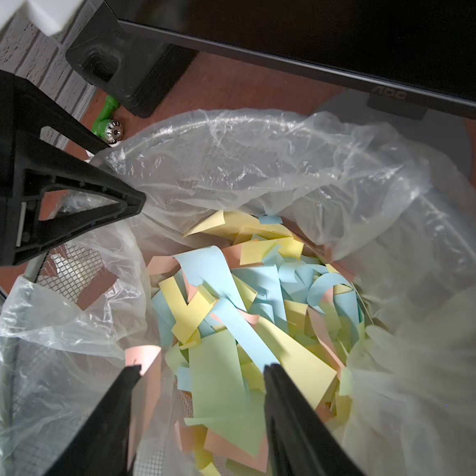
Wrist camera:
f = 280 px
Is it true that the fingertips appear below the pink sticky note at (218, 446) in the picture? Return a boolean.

False.

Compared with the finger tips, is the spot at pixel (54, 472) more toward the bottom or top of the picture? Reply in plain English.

The spot at pixel (54, 472) is closer to the bottom edge than the finger tips.

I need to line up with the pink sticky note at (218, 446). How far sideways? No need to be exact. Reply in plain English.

About 1 centimetre right.

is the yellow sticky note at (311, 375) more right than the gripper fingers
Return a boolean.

True

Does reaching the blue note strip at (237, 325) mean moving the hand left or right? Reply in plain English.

Hmm, right.

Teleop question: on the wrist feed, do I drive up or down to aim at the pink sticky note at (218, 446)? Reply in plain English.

Should be down.

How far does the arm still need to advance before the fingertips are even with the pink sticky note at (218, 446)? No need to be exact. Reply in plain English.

It's 6 centimetres.

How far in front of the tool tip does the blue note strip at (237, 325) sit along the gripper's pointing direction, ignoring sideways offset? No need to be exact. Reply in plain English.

I'd say 11 centimetres.

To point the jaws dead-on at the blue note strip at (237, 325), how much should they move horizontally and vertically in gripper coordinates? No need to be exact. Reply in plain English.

You'd move 3 centimetres right and 9 centimetres down.

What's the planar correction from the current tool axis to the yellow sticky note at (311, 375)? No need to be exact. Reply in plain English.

It's 8 centimetres right and 11 centimetres down.

